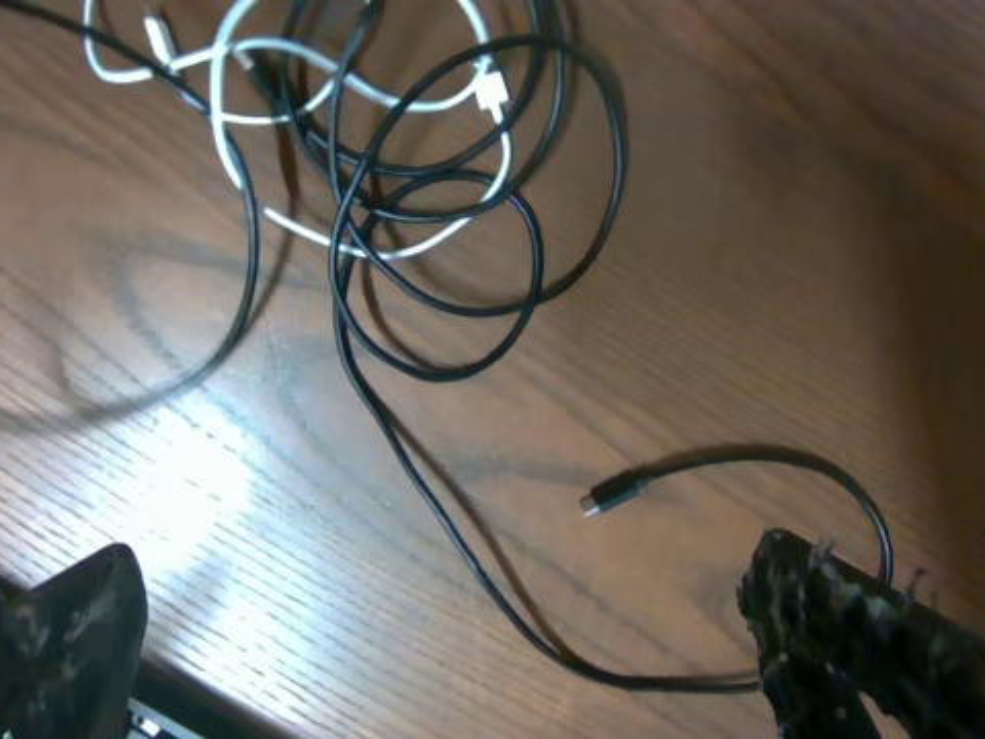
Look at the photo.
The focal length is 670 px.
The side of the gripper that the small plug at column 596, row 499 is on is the right.
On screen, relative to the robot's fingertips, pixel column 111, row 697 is lower.
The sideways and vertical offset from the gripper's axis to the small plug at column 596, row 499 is 3.1 inches to the right and 4.8 inches down.
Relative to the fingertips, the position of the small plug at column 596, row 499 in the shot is higher.
